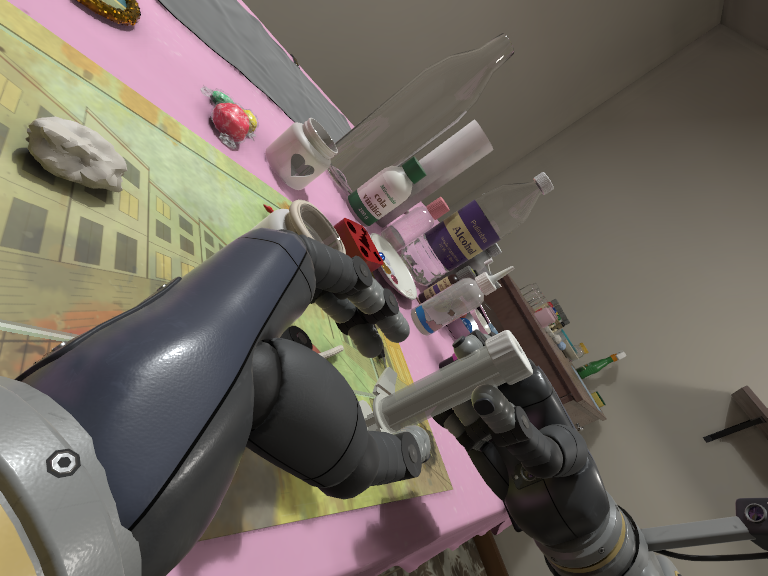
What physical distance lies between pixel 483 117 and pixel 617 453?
1.854 m

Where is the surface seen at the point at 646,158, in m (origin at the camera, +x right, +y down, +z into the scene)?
(1.454, -0.717, 2.179)

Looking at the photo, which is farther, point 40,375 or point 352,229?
point 352,229

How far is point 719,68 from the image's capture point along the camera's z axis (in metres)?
2.134

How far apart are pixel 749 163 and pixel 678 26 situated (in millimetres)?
868

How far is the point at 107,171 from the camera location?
198 mm

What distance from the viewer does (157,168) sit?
259 mm

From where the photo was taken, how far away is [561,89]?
2.245 meters

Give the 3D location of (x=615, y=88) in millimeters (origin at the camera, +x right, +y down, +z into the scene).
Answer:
(1391, -1198, 2363)

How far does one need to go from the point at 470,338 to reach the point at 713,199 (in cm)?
239.0

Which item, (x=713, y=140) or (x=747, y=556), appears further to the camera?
(x=713, y=140)

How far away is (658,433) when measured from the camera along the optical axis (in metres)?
1.762

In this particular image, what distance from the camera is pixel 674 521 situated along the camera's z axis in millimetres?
1640

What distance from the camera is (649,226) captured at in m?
2.059

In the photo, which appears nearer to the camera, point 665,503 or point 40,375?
point 40,375

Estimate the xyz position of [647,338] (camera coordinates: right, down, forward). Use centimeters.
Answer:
(127.3, 24.4, 190.1)

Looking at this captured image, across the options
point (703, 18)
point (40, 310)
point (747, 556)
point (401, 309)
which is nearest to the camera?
point (40, 310)

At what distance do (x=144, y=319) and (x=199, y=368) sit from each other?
0.017 metres

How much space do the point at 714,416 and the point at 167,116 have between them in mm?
2205

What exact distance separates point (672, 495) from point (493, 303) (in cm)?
122.0

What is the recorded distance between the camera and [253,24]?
678 mm

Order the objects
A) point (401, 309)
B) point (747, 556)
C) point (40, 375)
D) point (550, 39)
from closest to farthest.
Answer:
point (40, 375) → point (747, 556) → point (401, 309) → point (550, 39)

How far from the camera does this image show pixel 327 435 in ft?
0.335
